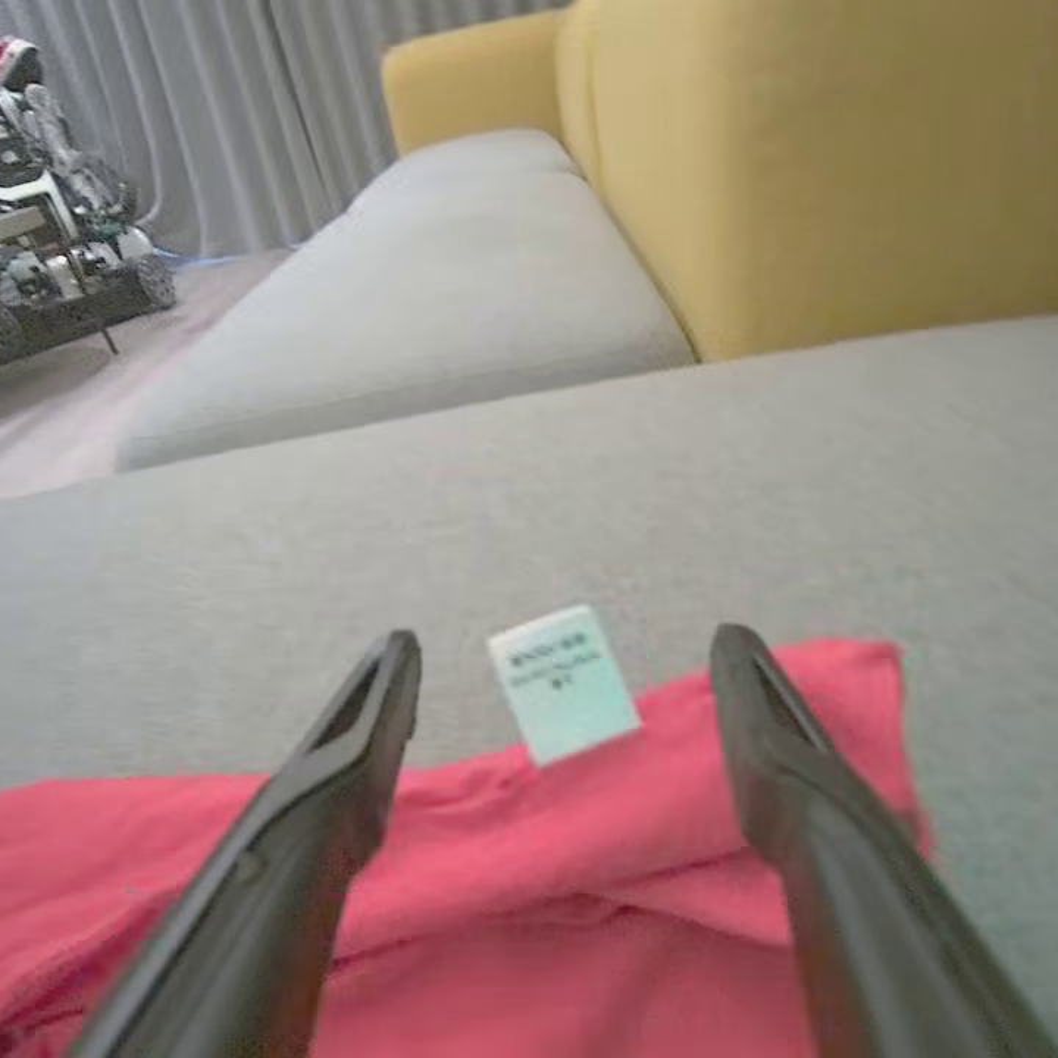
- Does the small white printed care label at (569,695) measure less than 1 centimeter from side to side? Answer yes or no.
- No.
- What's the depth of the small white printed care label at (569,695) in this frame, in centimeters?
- Around 16.1 centimeters.
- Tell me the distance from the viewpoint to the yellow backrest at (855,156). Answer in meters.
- It's about 0.496 meters away.
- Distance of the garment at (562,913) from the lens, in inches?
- It's roughly 6.3 inches from the lens.
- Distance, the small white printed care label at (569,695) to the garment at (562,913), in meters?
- I get 0.048 meters.
